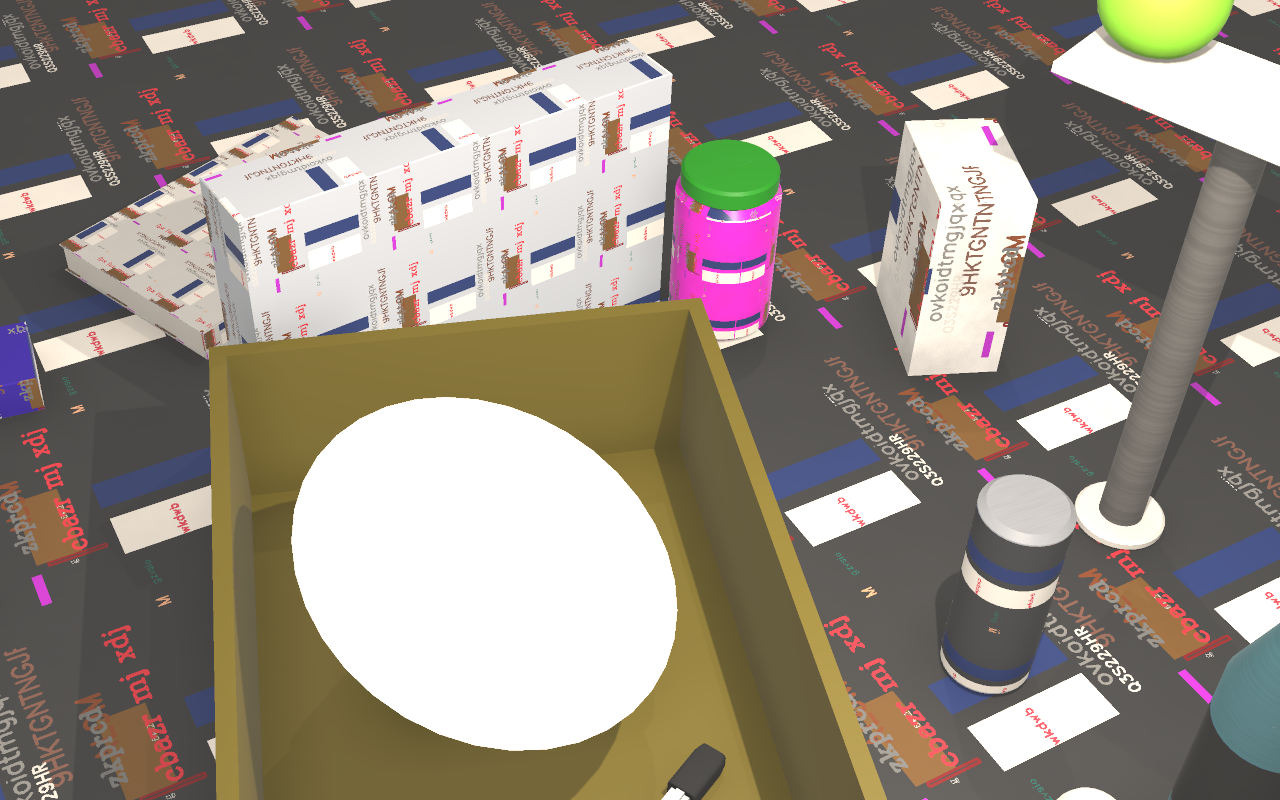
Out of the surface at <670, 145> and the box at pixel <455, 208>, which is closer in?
the box at pixel <455, 208>
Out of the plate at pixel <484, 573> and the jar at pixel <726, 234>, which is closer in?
the plate
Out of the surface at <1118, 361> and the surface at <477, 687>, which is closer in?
the surface at <477, 687>
